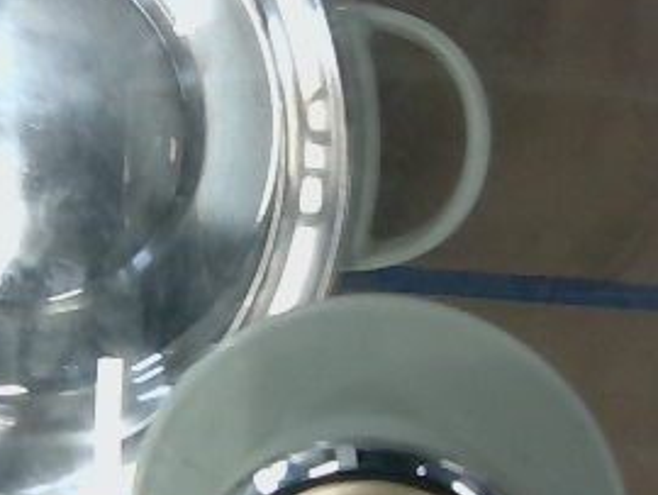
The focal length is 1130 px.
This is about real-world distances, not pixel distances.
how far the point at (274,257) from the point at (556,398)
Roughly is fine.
Roughly 17 centimetres
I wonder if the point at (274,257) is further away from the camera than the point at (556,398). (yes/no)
Yes
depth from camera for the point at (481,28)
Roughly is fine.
Roughly 41 centimetres
